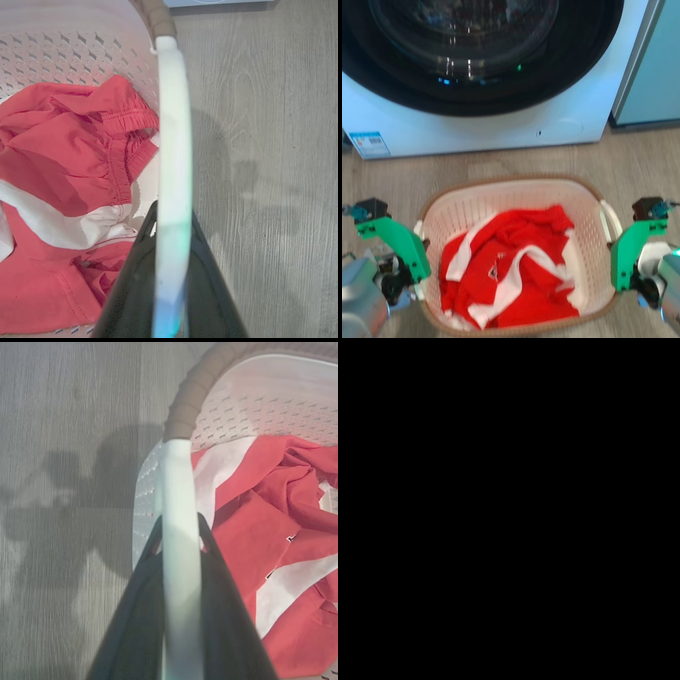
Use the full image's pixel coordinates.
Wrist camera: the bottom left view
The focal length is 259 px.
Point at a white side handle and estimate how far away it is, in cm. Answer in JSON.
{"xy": [174, 474], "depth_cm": 8.2}
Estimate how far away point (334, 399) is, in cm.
17.3
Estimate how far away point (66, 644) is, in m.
0.372
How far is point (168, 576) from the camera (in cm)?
7.1
